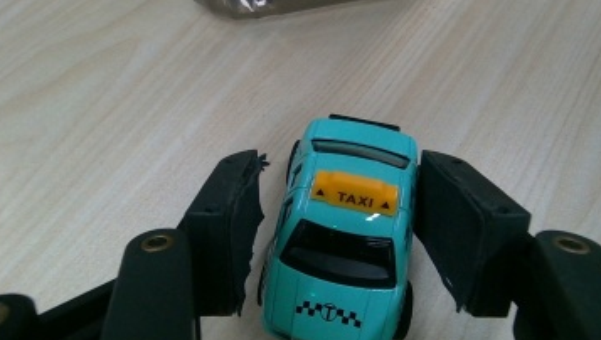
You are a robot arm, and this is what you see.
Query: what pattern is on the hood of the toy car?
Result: It has a black checkered strip with a small emblem in the middle.
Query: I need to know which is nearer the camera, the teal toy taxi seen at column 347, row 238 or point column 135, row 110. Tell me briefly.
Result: I'd say the teal toy taxi seen at column 347, row 238.
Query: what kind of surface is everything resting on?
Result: It's a light surface with a wood-grain look.
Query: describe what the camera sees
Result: A teal toy taxi with a yellow roof sign sits between two black gripper fingers on a light wood-grain surface, with part of a shiny brownish-grey item at the top edge.
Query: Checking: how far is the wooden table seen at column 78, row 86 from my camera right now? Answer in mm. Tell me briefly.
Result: 146 mm.
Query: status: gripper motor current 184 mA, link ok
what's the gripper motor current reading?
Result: 184 mA
